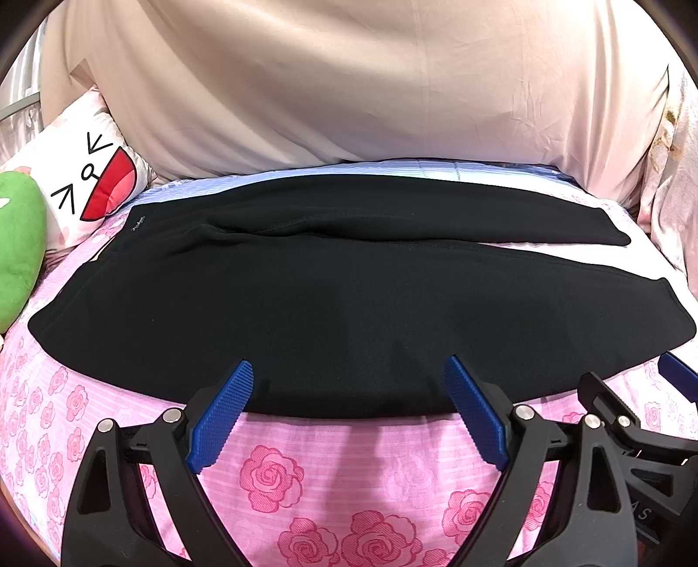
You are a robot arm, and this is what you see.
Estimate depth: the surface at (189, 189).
471 millimeters
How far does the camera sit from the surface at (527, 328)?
171 millimeters
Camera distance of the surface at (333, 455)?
121 millimeters
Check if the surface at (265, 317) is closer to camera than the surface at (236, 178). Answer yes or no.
yes
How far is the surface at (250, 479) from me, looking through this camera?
108 millimeters
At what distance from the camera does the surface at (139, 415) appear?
129 millimeters
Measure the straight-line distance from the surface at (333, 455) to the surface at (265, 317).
112 millimeters
